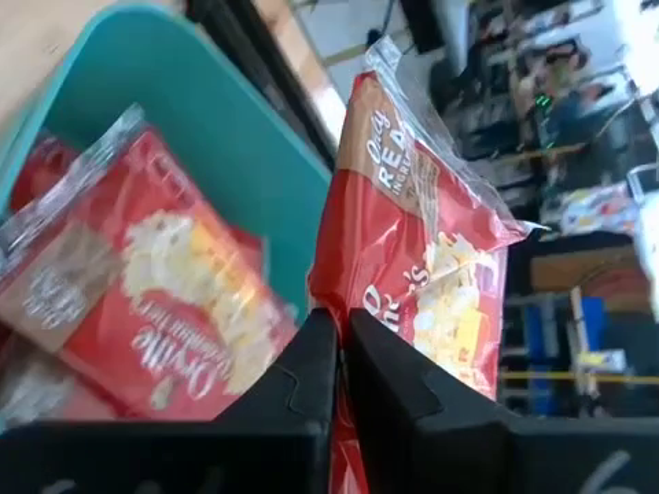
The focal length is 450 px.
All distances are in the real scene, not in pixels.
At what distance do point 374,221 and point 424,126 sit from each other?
45mm

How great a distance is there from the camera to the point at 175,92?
0.761ft

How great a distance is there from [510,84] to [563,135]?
0.79m

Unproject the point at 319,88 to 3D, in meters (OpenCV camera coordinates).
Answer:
(-0.014, -0.205, 0.572)

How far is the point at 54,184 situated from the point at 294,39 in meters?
0.42

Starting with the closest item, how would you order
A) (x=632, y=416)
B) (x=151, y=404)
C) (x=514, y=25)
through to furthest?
(x=151, y=404)
(x=632, y=416)
(x=514, y=25)

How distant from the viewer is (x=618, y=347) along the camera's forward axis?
2710 mm

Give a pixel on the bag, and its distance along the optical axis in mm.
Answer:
(427, 247), 134 mm

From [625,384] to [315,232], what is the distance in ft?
9.14

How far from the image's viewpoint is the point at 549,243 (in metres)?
4.52

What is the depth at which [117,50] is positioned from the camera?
19.4 centimetres

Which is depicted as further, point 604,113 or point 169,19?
point 604,113

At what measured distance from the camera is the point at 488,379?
0.14 metres

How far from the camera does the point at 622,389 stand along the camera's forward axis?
2.48 m

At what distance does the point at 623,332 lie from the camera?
279.7 centimetres

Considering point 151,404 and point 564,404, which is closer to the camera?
point 151,404

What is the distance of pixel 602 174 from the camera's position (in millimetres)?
4303

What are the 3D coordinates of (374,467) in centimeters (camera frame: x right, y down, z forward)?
(0.8, 4.0, 8.1)
